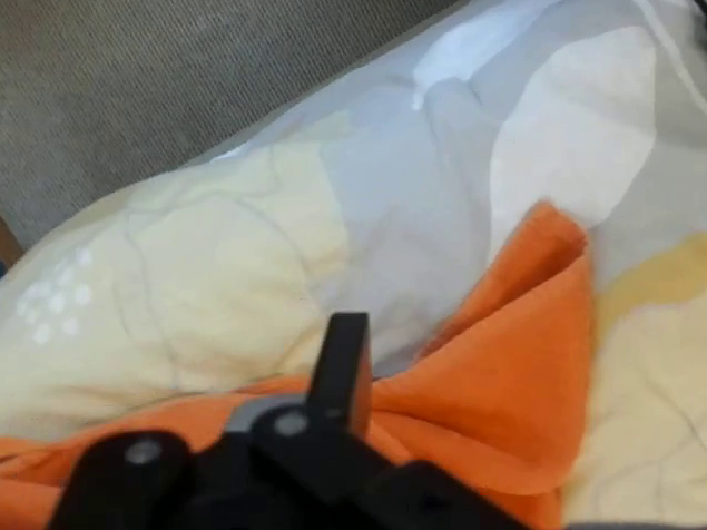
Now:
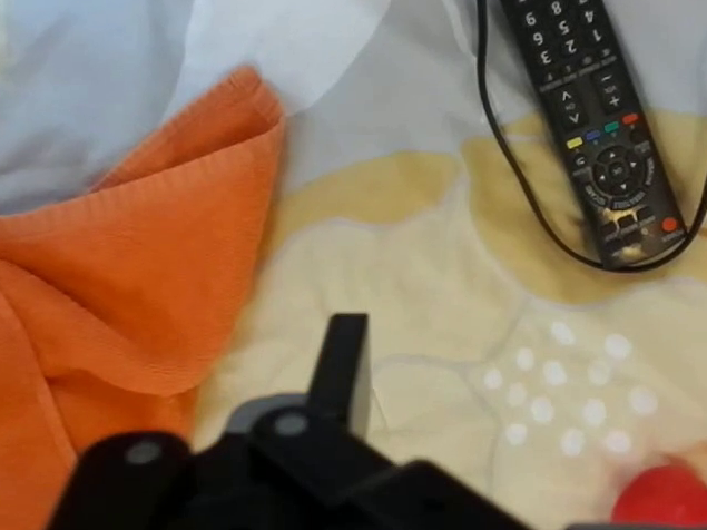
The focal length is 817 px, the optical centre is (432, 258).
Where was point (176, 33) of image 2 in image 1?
[481, 193]
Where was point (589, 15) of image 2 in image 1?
out of view
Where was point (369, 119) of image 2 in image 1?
[655, 218]
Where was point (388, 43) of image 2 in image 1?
[660, 152]
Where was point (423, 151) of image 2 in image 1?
out of view
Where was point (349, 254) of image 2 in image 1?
[660, 333]
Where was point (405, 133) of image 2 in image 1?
[689, 220]
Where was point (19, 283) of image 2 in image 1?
[411, 429]
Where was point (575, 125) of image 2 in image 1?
out of view
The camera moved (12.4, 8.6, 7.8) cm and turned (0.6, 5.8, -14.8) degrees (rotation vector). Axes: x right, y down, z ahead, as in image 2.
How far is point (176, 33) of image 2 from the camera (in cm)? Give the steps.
Match in image 1: (481, 193)
Lens distortion: small
With the camera's turn undone = (481, 193) rotated by (-0.6, -5.8, 14.8) degrees = (413, 206)
Disparity in x = 413 - 176 = 237 px
Pixels from centre = 413 - 432 = -19 px
Depth = (focal length * move right - pixels from centre * move ahead) / disparity = (817 * 12.4 - (-19) * 7.8) / 237 = (10130.8 - (-148.2)) / 237 = 10279 / 237 = 43.4 cm
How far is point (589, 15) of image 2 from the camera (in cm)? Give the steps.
Match in image 1: out of view, so can't triangulate
Depth by eye ~ 42.5 cm
